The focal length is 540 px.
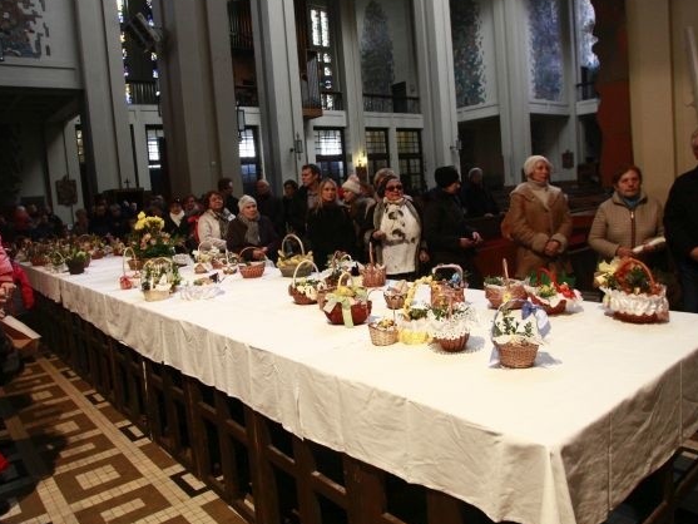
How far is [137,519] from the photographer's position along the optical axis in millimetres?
2698

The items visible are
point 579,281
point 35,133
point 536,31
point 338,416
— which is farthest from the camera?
point 536,31

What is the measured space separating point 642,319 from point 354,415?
3.94 ft

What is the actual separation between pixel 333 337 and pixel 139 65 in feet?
49.4

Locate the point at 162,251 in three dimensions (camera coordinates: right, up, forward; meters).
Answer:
(-1.45, 0.08, 4.07)

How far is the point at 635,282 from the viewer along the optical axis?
7.14ft

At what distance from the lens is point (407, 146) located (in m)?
19.3

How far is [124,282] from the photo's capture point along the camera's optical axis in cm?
386

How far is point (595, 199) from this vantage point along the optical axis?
9.95 meters

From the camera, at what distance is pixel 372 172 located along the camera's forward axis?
60.4 ft

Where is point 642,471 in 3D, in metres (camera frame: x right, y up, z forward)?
(0.86, -0.61, 1.65)

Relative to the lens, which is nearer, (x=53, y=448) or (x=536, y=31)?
(x=53, y=448)

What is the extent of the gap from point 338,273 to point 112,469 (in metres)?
1.84

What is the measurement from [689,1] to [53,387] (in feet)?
19.9

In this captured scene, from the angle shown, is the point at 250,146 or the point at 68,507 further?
the point at 250,146

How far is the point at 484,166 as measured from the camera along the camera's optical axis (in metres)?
20.7

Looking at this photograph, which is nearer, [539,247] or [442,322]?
[442,322]

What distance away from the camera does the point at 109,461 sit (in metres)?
3.31

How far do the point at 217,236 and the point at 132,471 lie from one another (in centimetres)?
256

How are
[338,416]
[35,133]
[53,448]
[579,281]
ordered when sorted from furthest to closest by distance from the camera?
[35,133]
[579,281]
[53,448]
[338,416]

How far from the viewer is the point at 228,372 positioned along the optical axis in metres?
2.45

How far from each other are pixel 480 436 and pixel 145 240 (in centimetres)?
334

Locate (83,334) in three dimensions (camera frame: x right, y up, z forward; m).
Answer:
(-2.30, -0.62, 4.53)
